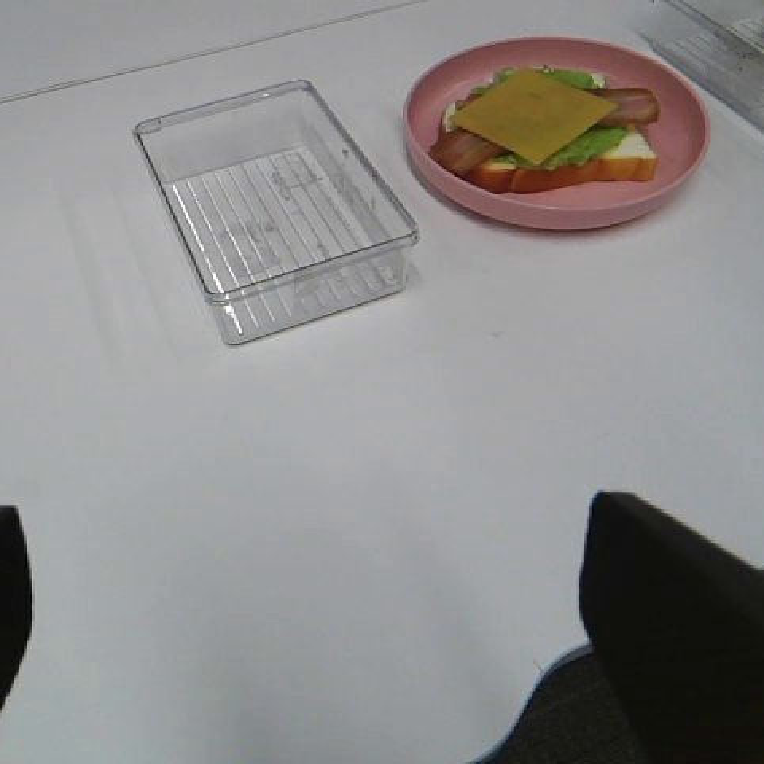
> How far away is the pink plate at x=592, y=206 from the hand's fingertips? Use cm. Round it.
Roughly 44cm
